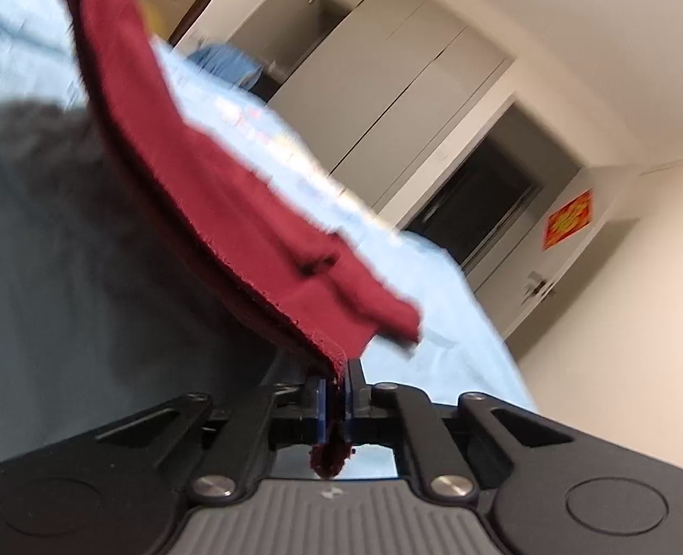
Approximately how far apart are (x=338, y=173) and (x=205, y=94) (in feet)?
6.277

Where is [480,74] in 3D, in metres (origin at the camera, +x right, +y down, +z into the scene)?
(1.090, -1.572, 2.761)

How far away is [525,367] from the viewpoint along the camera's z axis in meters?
2.368

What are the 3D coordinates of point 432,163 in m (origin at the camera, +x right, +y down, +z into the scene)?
(0.686, -0.855, 2.925)

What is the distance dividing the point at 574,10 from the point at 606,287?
1.843 m

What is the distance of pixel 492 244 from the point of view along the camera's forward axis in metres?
4.120

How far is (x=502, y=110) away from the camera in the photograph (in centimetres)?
278.9

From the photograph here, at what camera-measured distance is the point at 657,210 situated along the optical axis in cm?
205.6

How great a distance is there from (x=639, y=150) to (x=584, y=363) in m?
1.998

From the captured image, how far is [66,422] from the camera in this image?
12.9 cm

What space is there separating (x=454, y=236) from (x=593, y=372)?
2817mm

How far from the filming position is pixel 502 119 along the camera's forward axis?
3411 millimetres

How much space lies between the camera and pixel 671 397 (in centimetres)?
116.3

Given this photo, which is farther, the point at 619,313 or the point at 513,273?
the point at 513,273

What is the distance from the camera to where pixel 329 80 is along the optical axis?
2938 mm

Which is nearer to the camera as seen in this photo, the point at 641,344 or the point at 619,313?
the point at 641,344

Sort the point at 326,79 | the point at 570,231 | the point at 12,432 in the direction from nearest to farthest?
1. the point at 12,432
2. the point at 570,231
3. the point at 326,79

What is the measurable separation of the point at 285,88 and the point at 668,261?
2962mm

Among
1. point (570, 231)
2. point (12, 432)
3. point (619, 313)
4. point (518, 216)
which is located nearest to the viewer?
point (12, 432)

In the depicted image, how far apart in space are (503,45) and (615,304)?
2157mm

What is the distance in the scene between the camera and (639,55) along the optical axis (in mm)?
1788

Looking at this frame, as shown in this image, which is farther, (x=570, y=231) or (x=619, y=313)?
(x=570, y=231)

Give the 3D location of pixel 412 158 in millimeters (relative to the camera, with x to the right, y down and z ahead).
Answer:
(534, -892, 2938)
